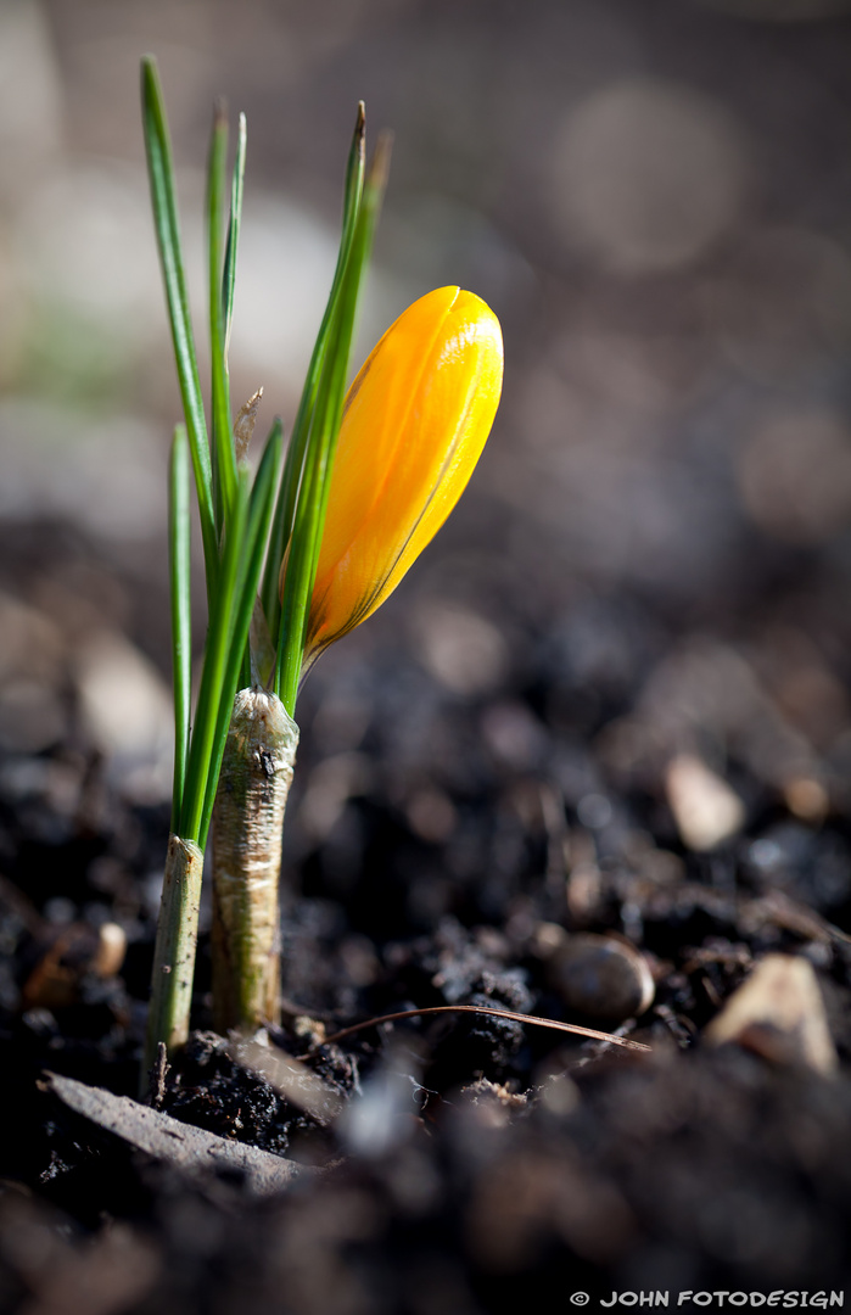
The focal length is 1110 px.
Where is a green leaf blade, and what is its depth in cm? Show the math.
Location: (178, 296)
Endpoints: (146, 60), (213, 580)
Apparent span = √((213 − 146)² + (580 − 60)²) = 524 px
Actual span ≈ 4.2 cm
Distance from the camera = focal length × actual span ÷ apparent span = 1110 × 4.2 ÷ 524 = 8.9 cm
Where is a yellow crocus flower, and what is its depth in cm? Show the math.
Location: (403, 454)
Endpoints: (308, 664), (469, 294)
Apparent span = √((469 − 308)² + (664 − 294)²) = 404 px
Actual span ≈ 3.4 cm
Distance from the camera = focal length × actual span ÷ apparent span = 1110 × 3.4 ÷ 404 = 9.3 cm
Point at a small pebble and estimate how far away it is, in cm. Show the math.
Location: (602, 977)
Endpoints: (552, 955), (651, 1000)
Apparent span = √((651 − 552)² + (1000 − 955)²) = 109 px
Actual span ≈ 1.1 cm
Distance from the camera = focal length × actual span ÷ apparent span = 1110 × 1.1 ÷ 109 = 11.2 cm
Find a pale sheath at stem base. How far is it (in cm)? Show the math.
Location: (251, 860)
Endpoints: (241, 1029), (259, 689)
Apparent span = √((259 − 241)² + (1029 − 689)²) = 340 px
Actual span ≈ 3.1 cm
Distance from the camera = focal length × actual span ÷ apparent span = 1110 × 3.1 ÷ 340 = 10.1 cm
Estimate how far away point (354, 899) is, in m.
0.154
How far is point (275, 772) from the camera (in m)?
0.098
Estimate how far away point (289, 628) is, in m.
0.095
